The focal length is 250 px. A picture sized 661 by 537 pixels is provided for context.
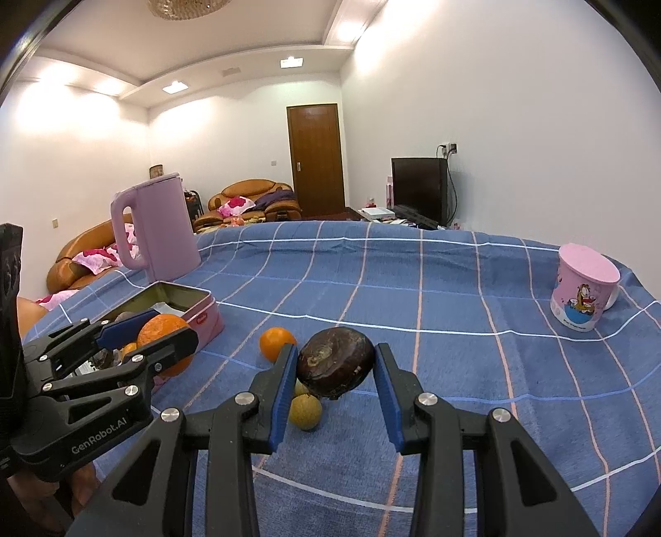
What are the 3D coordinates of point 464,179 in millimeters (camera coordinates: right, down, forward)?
(830, -658, 1352)

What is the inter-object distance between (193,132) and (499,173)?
454.7cm

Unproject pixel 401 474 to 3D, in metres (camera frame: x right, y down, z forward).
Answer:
(0.044, 0.122, 0.124)

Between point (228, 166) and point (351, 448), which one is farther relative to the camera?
point (228, 166)

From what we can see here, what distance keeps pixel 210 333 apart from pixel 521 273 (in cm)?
43.3

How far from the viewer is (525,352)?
0.639ft

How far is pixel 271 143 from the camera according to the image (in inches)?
148.70

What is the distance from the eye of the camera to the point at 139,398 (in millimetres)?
76

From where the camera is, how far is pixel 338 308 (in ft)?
1.030

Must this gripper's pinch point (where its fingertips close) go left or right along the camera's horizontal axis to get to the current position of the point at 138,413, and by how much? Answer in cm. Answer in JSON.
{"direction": "left", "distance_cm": 8.5}

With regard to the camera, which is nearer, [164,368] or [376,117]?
[164,368]

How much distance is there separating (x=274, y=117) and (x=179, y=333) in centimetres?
459.4

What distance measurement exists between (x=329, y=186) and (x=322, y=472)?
15.057 ft

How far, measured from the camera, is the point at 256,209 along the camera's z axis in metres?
3.337

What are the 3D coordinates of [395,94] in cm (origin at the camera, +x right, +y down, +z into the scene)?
(59.4, -181.3, 188.0)

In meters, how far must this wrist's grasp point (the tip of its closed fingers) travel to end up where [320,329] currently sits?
0.151

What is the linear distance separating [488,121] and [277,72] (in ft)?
12.882

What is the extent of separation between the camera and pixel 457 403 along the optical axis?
0.545 ft

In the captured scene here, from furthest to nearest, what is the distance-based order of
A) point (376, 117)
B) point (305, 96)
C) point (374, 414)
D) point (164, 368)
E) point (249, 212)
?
point (305, 96), point (249, 212), point (376, 117), point (374, 414), point (164, 368)

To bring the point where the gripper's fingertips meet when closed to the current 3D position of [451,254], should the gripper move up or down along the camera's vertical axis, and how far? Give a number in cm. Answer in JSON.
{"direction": "up", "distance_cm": 8.1}

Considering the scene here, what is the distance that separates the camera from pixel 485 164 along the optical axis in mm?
1120

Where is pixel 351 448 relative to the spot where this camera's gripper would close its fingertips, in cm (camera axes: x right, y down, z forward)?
(1.2, 7.7, 1.9)

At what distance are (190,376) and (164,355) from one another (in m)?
0.122

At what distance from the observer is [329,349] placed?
0.112m

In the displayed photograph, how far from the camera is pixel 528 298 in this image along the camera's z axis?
11.10 inches

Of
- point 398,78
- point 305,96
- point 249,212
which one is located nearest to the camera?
point 398,78

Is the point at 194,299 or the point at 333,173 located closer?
the point at 194,299
